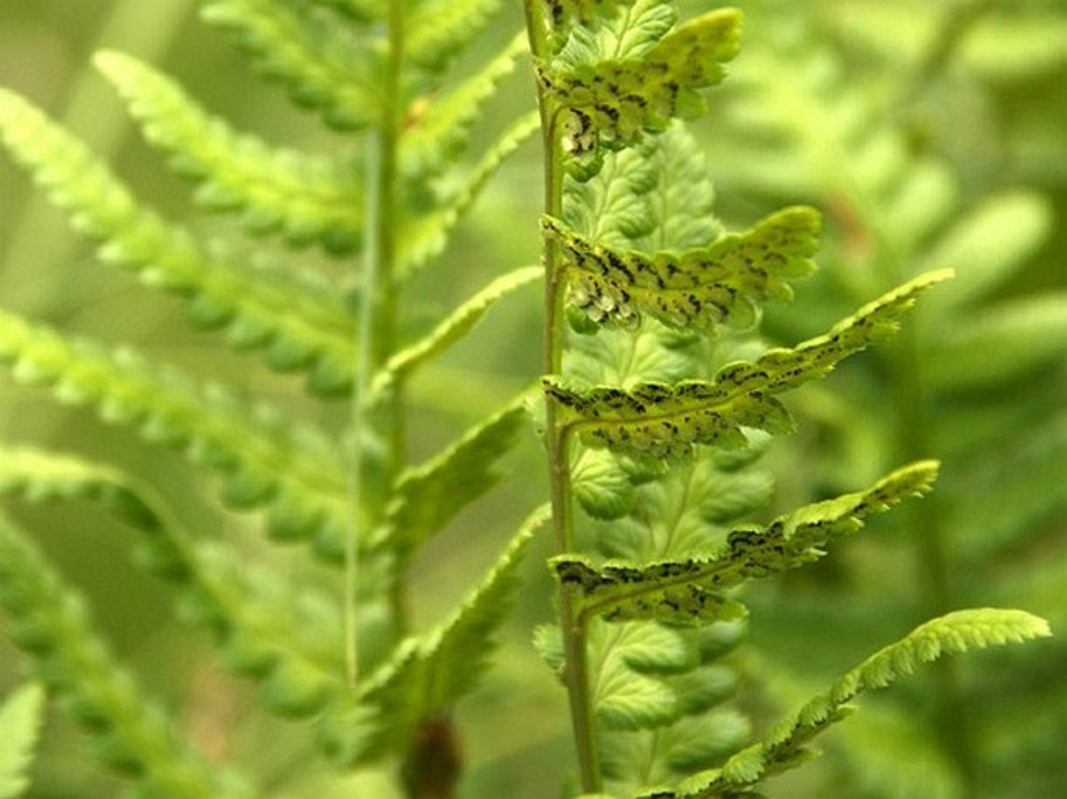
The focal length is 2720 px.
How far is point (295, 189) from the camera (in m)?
0.435
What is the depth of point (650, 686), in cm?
35.8
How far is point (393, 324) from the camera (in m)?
0.428
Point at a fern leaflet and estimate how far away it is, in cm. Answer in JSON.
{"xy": [732, 558], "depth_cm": 32.5}
